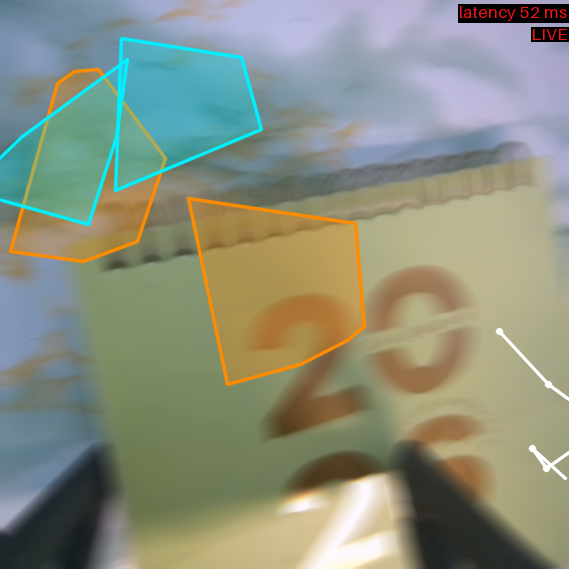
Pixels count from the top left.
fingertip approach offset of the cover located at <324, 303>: 0.022 meters
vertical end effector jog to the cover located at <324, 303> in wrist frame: up by 0.036 meters
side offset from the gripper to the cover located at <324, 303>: right by 0.022 meters
